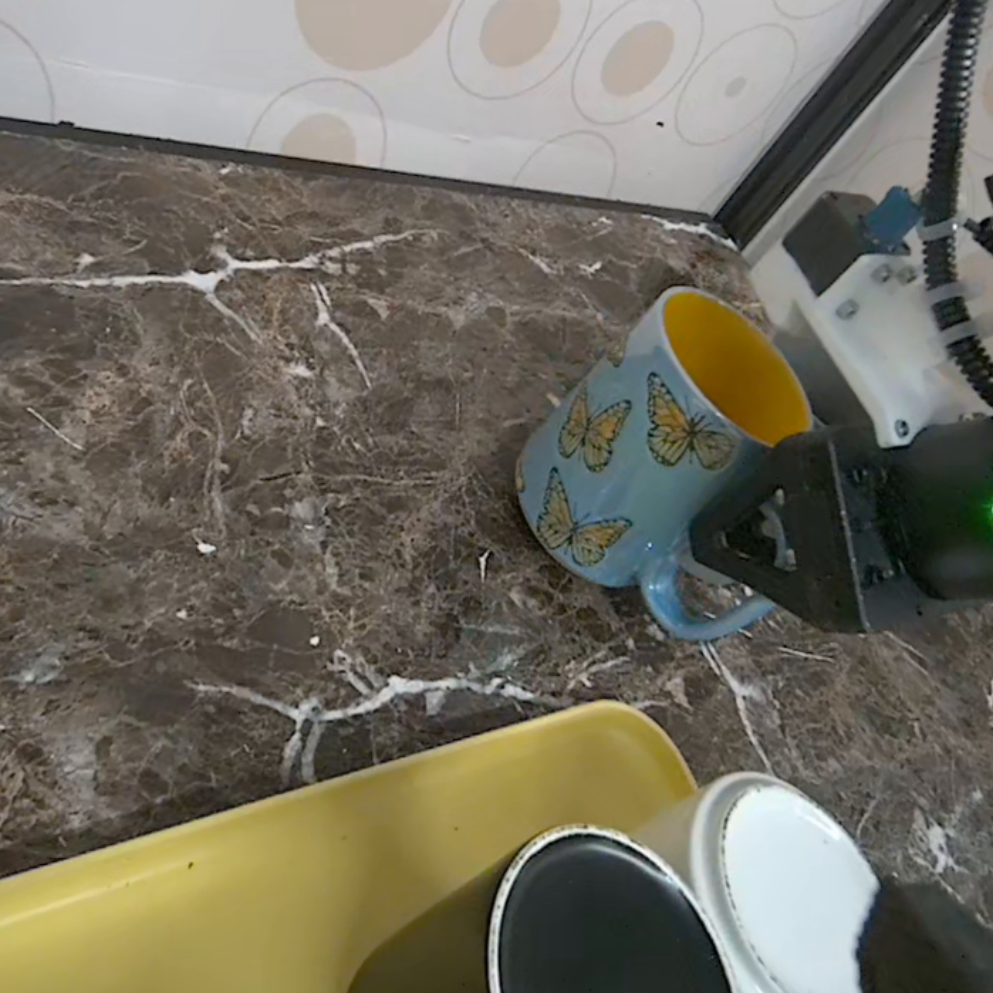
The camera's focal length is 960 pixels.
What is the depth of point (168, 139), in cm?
58.4
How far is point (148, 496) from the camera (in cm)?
39.5
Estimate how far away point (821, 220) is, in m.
0.36
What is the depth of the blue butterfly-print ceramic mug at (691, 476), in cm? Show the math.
Physical span ≈ 12.9 cm
Opposite edges: (593, 583), (790, 369)
Span in the image = √((790 − 593)² + (583 − 369)²) = 291 px
Depth = focal length × physical span ÷ span in the image = 960 × 12.9 ÷ 291 = 42.6 cm
